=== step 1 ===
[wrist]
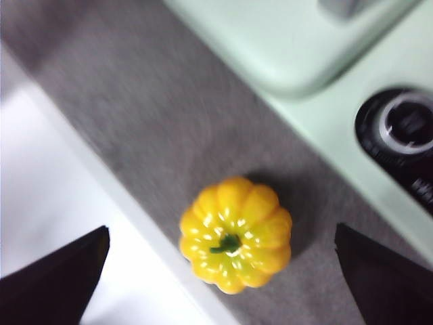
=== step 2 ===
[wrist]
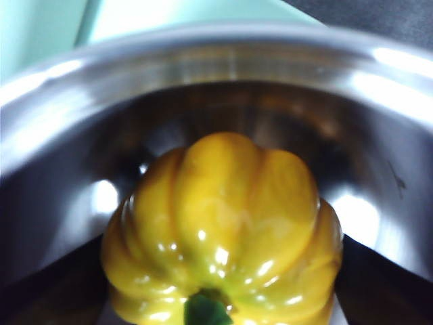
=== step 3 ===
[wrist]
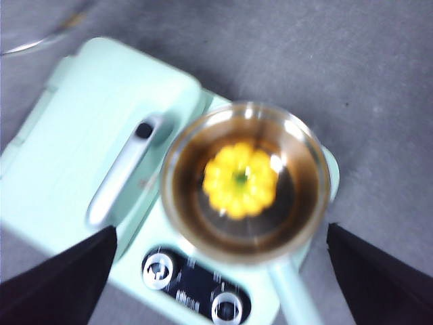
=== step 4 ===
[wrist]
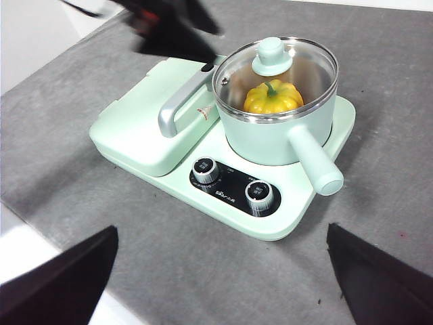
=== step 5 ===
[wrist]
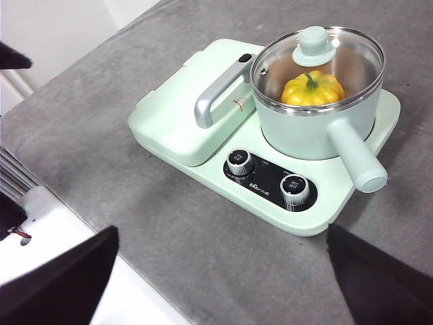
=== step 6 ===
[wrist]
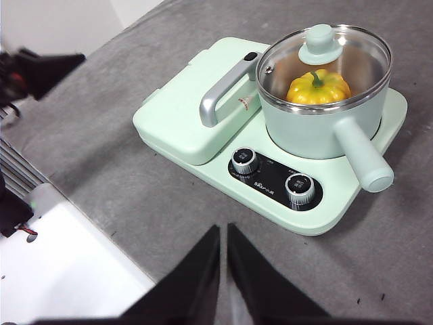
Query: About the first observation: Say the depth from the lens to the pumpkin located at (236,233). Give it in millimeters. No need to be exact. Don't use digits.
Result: Two hundred fourteen millimetres.
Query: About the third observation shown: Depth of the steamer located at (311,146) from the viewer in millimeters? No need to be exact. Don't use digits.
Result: Two hundred sixty-four millimetres.
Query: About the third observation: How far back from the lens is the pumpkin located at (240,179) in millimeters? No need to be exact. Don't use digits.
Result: Three hundred seven millimetres.
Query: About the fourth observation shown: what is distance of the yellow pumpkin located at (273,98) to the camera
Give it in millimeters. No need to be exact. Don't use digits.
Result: Four hundred fourteen millimetres.
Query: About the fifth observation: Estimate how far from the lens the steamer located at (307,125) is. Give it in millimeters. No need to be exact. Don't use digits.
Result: Three hundred forty-seven millimetres.
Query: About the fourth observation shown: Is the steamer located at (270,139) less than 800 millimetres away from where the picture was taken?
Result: Yes.
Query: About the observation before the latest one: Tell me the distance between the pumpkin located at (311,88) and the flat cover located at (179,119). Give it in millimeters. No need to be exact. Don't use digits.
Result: One hundred ninety-four millimetres.
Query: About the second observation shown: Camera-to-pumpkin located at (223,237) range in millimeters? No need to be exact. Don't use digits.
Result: Seventy-eight millimetres.
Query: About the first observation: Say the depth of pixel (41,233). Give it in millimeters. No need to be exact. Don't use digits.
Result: Three hundred seven millimetres.
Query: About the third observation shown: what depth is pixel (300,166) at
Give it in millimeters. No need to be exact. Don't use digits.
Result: Two hundred eighty-four millimetres.
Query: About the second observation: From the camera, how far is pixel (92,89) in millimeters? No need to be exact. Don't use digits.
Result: Ninety-eight millimetres.
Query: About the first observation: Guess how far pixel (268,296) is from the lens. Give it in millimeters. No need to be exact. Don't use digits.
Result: Two hundred fifty-four millimetres.
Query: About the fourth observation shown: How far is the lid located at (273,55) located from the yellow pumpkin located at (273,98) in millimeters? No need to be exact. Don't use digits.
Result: Seventy-five millimetres.
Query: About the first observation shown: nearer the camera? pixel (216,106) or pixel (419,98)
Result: Pixel (419,98).
